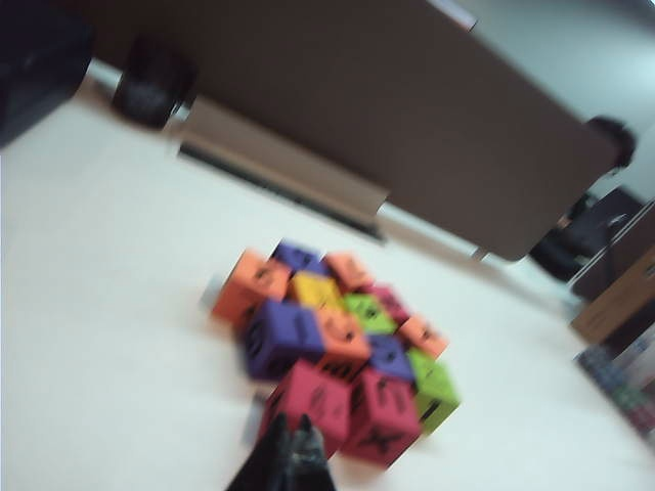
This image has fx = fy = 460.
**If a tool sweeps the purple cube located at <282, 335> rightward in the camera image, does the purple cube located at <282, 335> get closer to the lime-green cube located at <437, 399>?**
yes

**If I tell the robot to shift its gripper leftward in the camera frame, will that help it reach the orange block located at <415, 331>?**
no

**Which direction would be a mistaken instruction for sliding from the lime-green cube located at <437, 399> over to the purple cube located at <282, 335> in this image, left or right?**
right

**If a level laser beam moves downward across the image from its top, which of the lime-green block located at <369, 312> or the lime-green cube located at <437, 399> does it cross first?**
the lime-green block

